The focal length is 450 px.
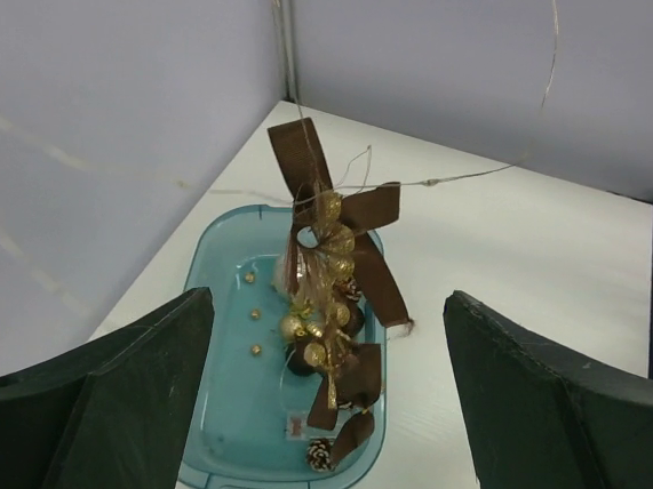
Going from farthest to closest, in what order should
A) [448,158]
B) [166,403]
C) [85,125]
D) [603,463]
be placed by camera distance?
[448,158] → [85,125] → [166,403] → [603,463]

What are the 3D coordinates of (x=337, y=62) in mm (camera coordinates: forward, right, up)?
(860, 22, 352)

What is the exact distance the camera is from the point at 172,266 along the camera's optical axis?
680mm

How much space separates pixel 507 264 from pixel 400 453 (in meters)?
0.324

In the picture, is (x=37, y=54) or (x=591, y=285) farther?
(x=591, y=285)

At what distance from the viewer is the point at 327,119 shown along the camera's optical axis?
88.3 centimetres

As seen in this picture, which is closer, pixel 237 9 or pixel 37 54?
pixel 37 54

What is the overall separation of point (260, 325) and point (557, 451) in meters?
0.567

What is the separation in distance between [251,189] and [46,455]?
0.727m

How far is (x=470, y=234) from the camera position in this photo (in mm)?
711

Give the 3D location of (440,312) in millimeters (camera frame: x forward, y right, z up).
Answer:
(631, 161, -96)

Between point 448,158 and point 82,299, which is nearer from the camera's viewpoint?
point 82,299

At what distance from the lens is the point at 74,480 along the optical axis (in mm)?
71

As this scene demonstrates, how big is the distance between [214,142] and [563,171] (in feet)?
2.103

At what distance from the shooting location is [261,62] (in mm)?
823

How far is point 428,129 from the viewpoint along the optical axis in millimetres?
888

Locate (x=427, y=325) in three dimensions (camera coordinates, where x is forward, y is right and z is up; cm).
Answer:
(62.0, 13.9, -11.2)

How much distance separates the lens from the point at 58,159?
0.488m

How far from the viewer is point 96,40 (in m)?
0.484

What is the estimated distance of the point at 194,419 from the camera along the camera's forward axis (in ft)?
1.780

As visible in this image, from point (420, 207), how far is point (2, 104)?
1.881 feet

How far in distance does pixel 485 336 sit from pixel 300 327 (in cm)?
48.8

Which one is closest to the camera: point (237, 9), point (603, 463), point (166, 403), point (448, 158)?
point (603, 463)
